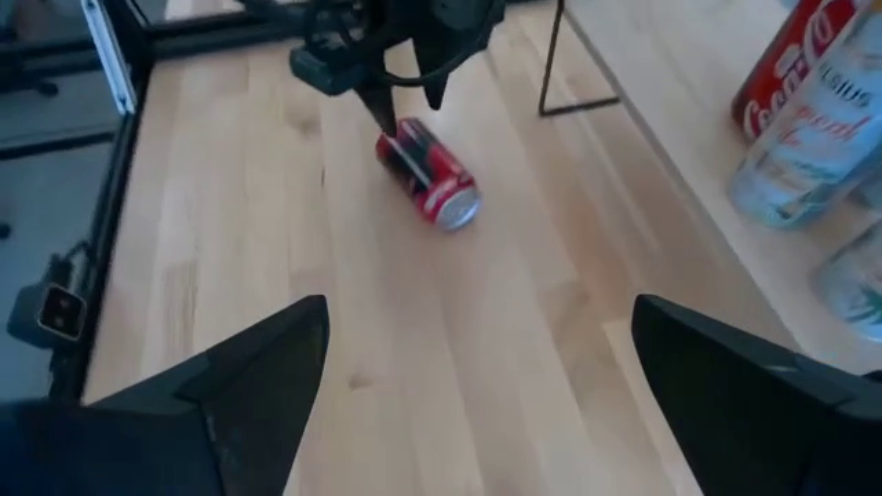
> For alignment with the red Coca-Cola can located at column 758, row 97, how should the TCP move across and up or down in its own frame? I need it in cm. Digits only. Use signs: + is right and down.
[20.7, -4.6]
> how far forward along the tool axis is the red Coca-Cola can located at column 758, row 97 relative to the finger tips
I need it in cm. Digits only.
22.9
